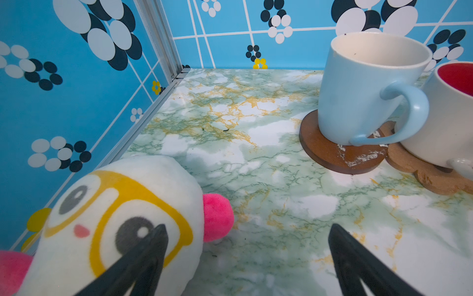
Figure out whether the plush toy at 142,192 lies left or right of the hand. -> Left.
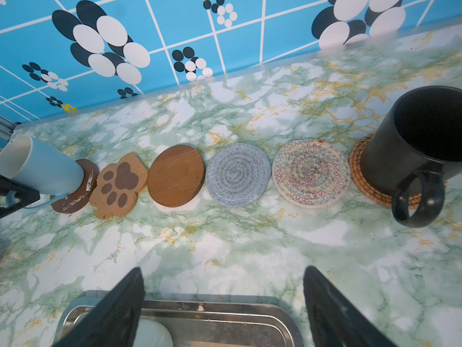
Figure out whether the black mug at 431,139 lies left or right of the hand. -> Right.
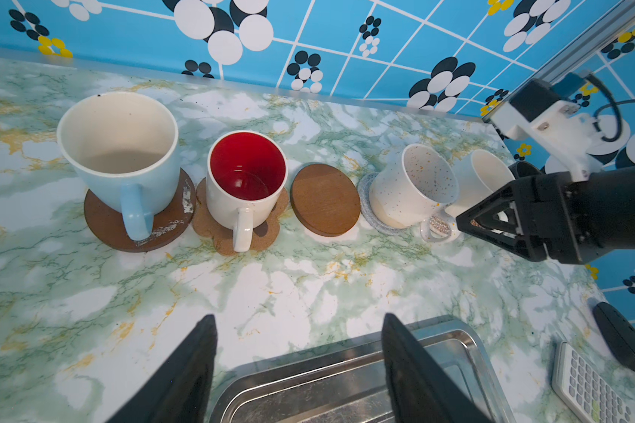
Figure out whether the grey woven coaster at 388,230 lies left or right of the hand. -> Right.
